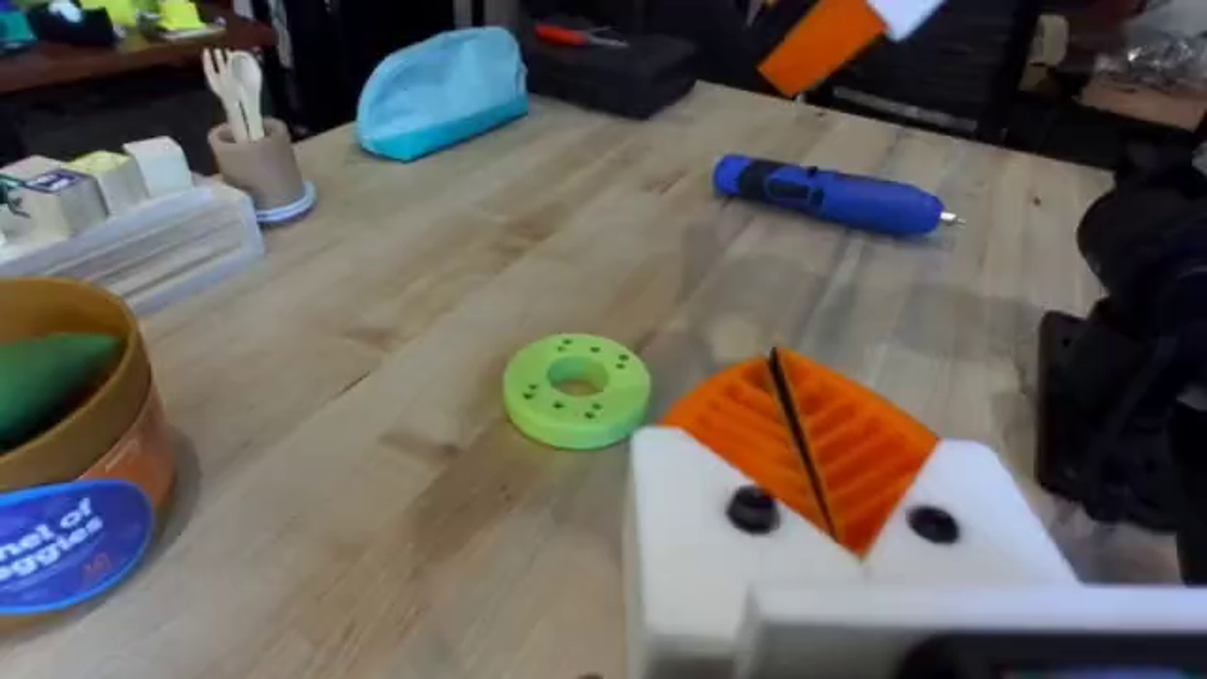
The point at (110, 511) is 4.8 centimetres above the table.
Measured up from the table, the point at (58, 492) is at 7.4 centimetres.
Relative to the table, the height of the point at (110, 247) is 3.9 centimetres.
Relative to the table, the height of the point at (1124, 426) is 3.7 centimetres.
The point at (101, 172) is 7.9 centimetres above the table.
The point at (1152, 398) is 5.8 centimetres above the table.
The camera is 28.4 centimetres above the table.
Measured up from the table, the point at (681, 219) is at 0.0 centimetres.
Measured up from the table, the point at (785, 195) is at 1.9 centimetres.
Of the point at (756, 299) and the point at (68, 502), the point at (756, 299) is lower.
